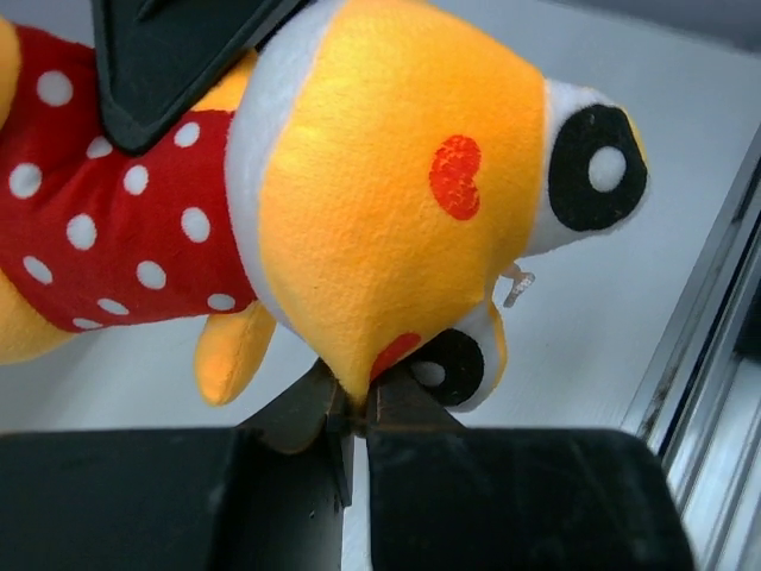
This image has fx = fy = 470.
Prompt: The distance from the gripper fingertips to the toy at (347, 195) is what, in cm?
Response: 7.4 cm.

